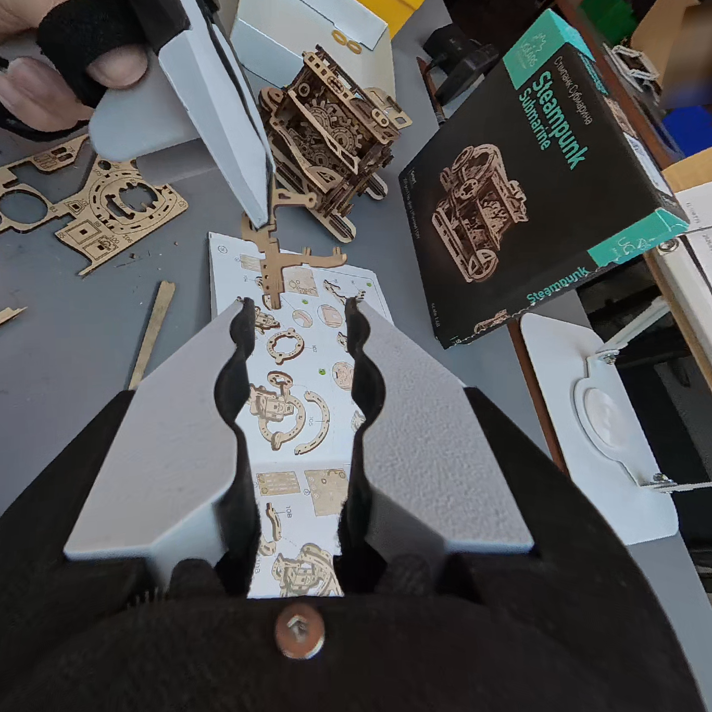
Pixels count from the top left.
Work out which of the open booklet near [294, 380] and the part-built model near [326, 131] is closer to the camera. open booklet
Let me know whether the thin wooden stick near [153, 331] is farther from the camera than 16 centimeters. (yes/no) yes
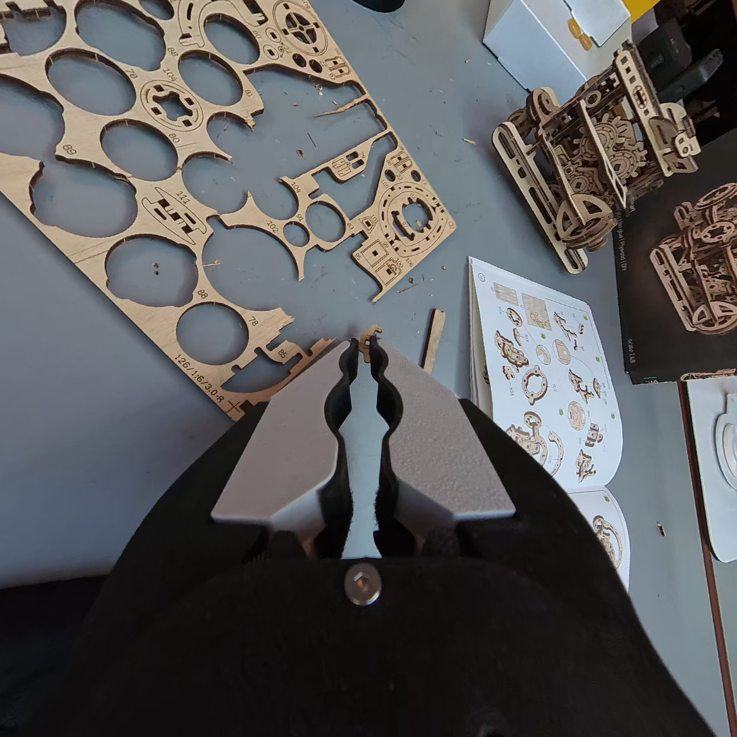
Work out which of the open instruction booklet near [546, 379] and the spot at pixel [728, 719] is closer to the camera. open instruction booklet near [546, 379]
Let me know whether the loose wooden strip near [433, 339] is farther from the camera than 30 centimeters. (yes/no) no
